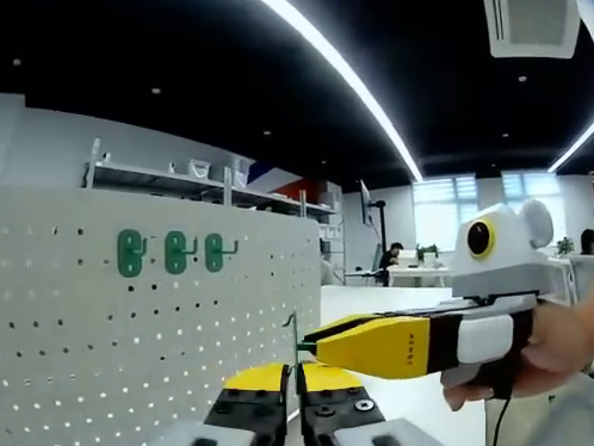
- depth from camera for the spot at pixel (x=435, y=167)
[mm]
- 5056 mm
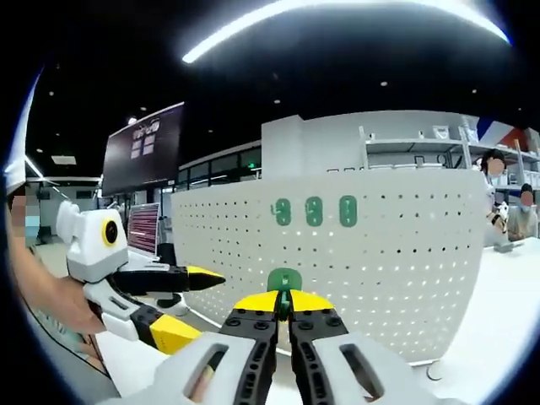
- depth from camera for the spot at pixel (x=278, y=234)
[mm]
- 293 mm
